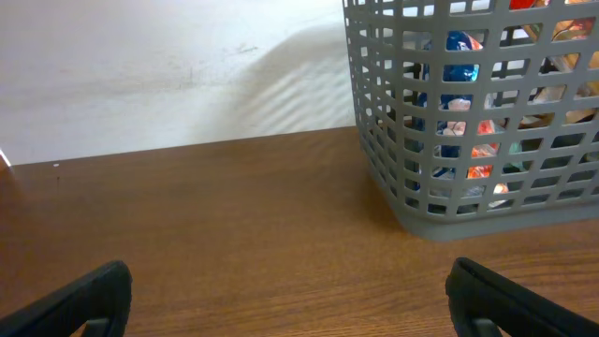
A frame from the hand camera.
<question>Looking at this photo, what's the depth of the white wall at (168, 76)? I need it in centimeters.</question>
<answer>55.9</answer>
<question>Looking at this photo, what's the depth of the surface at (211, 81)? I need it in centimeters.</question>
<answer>57.1</answer>
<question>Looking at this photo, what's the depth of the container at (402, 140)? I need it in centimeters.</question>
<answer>28.6</answer>
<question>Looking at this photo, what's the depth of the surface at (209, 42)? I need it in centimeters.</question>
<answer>53.6</answer>
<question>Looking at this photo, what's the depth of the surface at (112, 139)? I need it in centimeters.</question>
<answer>61.2</answer>
